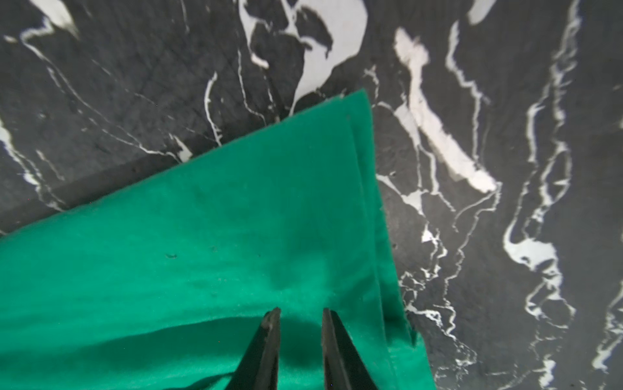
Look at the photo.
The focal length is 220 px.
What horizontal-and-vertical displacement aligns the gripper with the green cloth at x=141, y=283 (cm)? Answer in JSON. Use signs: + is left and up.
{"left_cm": 7.9, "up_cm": 0.6}
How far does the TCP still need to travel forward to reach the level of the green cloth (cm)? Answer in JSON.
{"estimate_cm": 1.4}
